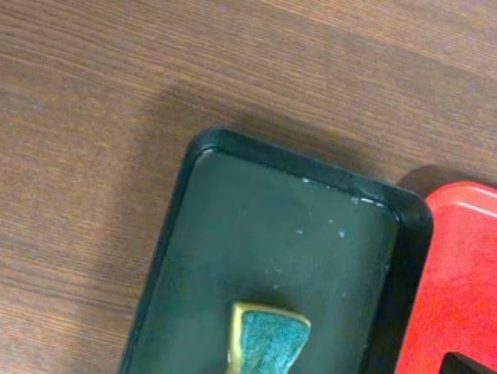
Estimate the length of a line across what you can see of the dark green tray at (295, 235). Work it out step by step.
Physical size ~ 18.9 cm
Edge pixels: (144, 294), (391, 373)
Size in pixels = sqrt((391 - 144)**2 + (373 - 294)**2) = 259 px
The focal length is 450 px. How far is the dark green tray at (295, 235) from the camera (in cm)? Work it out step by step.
Depth = focal length * physical size / size in pixels = 450 * 18.9 / 259 = 32.8 cm
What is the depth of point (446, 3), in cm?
38.7
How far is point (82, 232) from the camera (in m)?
0.336
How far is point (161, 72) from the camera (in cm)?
35.2
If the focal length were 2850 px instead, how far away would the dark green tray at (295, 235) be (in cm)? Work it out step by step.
Depth = focal length * physical size / size in pixels = 2850 * 18.9 / 259 = 208.0 cm
